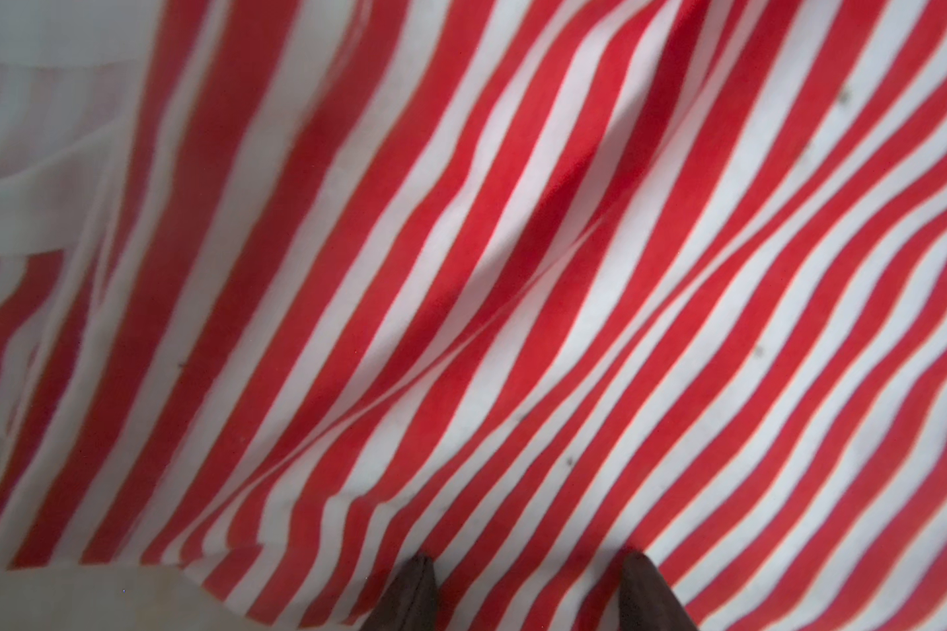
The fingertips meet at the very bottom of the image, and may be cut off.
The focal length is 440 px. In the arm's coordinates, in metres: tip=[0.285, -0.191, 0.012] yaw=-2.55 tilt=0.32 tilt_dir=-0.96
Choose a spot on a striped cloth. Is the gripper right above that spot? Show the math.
Striped cloth: at (568, 264)
Spot straight below the gripper: (517, 594)
Error right in the picture ≈ 0.008 m
Error up in the picture ≈ 0.064 m
Picture right, in the arm's axes = (cos(yaw), sin(yaw)) = (cos(-2.55), sin(-2.55)) = (-0.830, -0.558)
Picture up, in the arm's axes = (-sin(yaw), cos(yaw)) = (0.558, -0.830)
Move = error right * picture right + error up * picture up = 0.008 * (-0.830, -0.558) + 0.064 * (0.558, -0.830) = (0.029, -0.058) m
New position = tip + move = (0.285, -0.191) + (0.029, -0.058) = (0.314, -0.249) m
Length of the move = sqrt(0.029^2 + (-0.058)^2) = 0.065 m
Lined up (within 0.02 m)? 0.065 >= 0.02, so no
